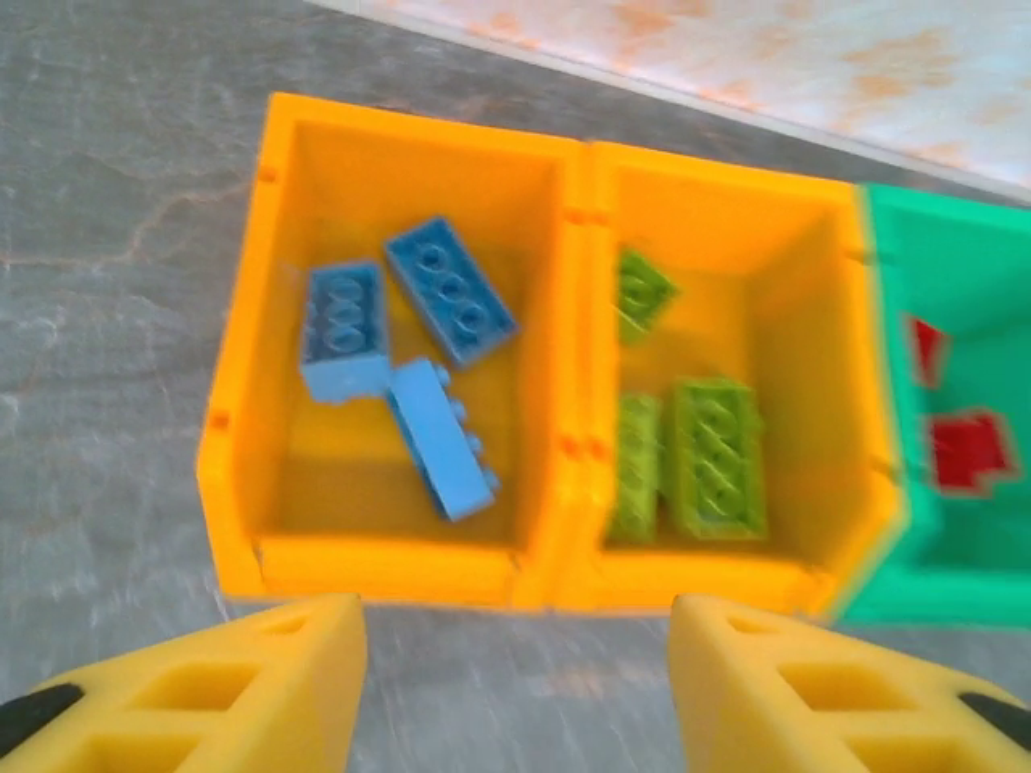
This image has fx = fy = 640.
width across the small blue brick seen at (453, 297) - 3.3 cm.
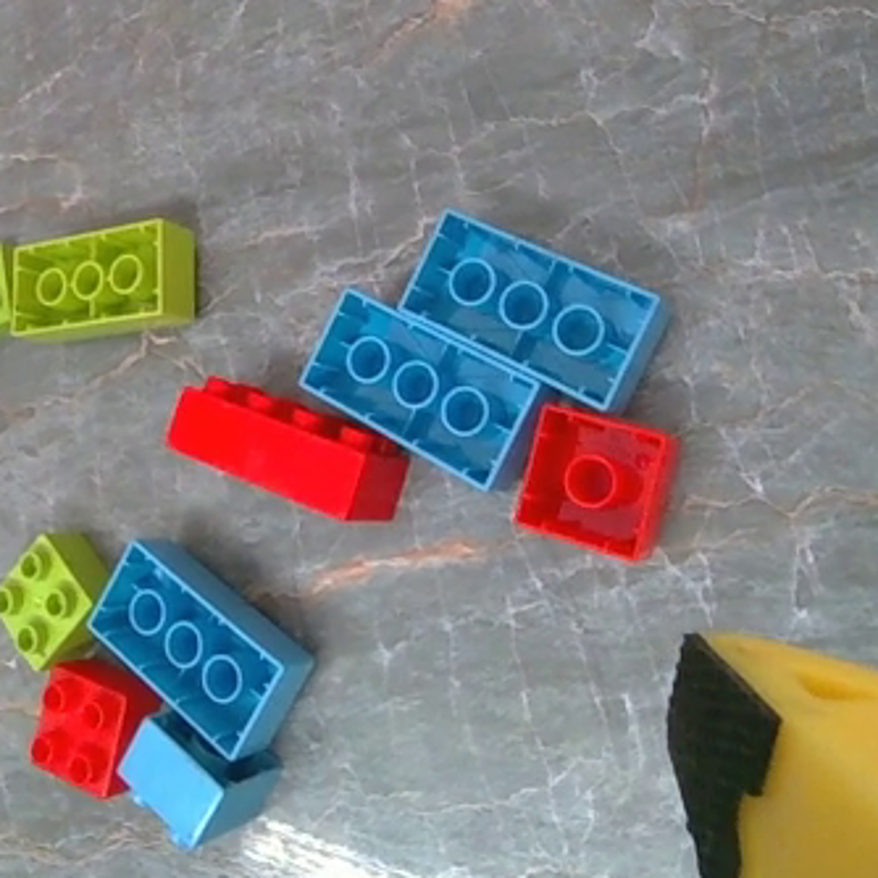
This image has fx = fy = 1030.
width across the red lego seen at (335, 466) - 2.5 cm.
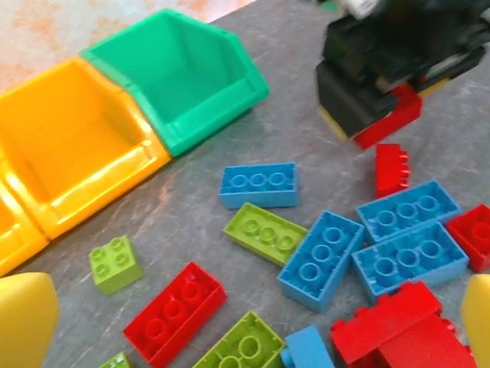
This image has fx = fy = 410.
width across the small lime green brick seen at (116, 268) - 3.4 cm.
